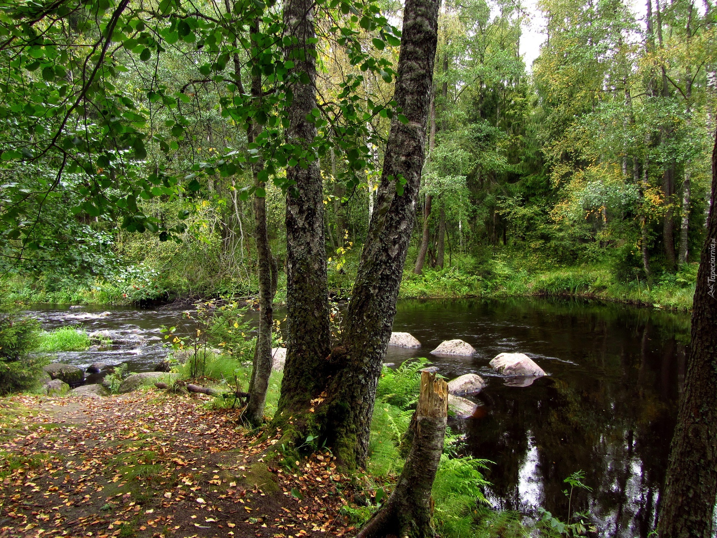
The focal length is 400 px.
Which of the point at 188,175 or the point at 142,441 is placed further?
the point at 142,441

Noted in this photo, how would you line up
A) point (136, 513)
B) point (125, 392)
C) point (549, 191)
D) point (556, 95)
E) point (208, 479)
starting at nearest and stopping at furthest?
point (136, 513), point (208, 479), point (125, 392), point (556, 95), point (549, 191)

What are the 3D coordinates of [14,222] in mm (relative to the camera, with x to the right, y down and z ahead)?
(-1984, -271, 2289)

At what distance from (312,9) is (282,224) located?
40.6 feet

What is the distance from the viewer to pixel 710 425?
249cm

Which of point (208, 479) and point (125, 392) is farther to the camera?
point (125, 392)

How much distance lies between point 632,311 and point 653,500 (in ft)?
45.9

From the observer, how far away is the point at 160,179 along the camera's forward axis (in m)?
1.97

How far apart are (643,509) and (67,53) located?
6.97m

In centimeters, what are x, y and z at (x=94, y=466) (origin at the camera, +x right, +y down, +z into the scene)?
(-222, 166, 334)

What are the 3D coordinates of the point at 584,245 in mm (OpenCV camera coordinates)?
(12841, -1344, 22484)

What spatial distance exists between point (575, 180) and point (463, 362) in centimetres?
1457

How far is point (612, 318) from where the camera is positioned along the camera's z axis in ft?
50.7

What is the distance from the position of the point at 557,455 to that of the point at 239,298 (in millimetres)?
5697

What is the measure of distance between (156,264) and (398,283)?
1049 centimetres

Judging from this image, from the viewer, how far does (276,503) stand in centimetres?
300

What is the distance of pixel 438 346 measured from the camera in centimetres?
1175

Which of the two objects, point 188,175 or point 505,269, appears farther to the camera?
point 505,269

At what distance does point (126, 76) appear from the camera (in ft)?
39.1

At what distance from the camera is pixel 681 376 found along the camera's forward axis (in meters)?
8.91

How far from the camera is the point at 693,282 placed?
54.3 feet

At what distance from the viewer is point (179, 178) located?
3100mm

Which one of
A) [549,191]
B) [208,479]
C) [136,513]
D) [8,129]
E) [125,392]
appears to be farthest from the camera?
[549,191]
